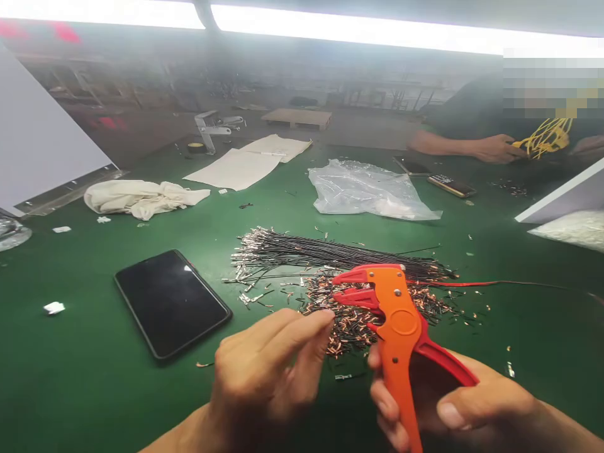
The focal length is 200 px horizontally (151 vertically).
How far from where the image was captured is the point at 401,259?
306 mm

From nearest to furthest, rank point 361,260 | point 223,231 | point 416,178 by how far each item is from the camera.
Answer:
point 361,260
point 223,231
point 416,178

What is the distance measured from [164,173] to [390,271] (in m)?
0.616

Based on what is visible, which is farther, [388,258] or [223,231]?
[223,231]

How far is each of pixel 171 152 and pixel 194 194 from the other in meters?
0.373

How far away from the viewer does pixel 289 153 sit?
0.654 meters

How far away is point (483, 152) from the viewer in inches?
21.85

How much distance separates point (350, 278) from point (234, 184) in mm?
429

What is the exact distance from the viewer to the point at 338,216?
0.409 metres

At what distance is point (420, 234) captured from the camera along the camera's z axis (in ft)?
1.212

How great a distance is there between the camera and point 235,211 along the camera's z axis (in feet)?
1.384

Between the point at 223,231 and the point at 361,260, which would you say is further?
the point at 223,231

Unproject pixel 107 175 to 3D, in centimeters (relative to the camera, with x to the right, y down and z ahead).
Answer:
(-46.1, -16.4, 52.2)

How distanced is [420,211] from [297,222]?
24.3cm

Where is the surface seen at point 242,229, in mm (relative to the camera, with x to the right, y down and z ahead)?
(-107, 6, 380)

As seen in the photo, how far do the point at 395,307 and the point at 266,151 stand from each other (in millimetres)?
686

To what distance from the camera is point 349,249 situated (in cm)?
32.9

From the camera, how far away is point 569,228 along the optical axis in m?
0.329

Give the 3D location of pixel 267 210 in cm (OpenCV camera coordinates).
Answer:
(-6.9, -4.4, 42.5)

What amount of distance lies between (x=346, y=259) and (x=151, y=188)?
401 millimetres

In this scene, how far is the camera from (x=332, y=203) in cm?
40.3

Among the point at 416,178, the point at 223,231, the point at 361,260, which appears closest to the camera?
the point at 361,260
